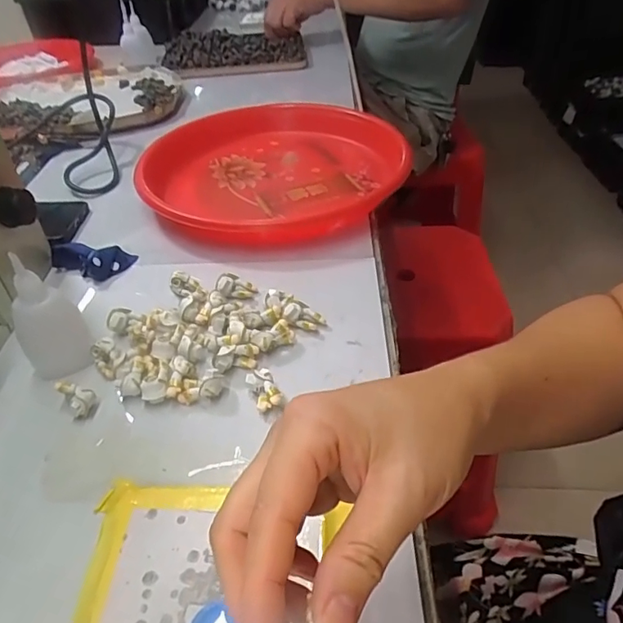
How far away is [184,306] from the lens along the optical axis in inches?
15.86

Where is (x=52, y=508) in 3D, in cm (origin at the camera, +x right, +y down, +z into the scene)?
(-14.8, 11.3, 29.4)

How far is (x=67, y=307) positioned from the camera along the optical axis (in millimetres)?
360

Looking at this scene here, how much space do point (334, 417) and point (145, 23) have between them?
997 mm

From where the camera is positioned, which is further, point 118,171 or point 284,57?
point 284,57

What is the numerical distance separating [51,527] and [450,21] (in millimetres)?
1115

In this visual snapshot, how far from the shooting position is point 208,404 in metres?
0.351

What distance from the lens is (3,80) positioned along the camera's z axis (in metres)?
0.859

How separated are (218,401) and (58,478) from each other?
0.348ft

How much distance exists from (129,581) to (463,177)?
1.276m

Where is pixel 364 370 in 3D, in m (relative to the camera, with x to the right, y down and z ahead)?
(0.038, 0.043, 0.369)

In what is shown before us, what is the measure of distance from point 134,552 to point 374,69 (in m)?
1.202

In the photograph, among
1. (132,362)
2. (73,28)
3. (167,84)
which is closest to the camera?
(132,362)

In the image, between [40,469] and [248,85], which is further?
[248,85]

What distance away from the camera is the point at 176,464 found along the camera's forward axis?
0.316 m

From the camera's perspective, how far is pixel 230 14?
1328 millimetres

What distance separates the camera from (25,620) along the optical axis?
10.08 inches

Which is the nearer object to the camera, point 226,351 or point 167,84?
point 226,351

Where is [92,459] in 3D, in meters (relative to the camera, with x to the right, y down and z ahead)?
(-0.136, 0.093, 0.320)

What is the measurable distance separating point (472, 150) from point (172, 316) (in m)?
1.093

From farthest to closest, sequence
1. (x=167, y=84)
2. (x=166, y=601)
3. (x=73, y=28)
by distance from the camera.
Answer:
(x=73, y=28) → (x=167, y=84) → (x=166, y=601)

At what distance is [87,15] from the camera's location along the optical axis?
4.556ft

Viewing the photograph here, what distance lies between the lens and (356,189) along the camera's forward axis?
56.0cm
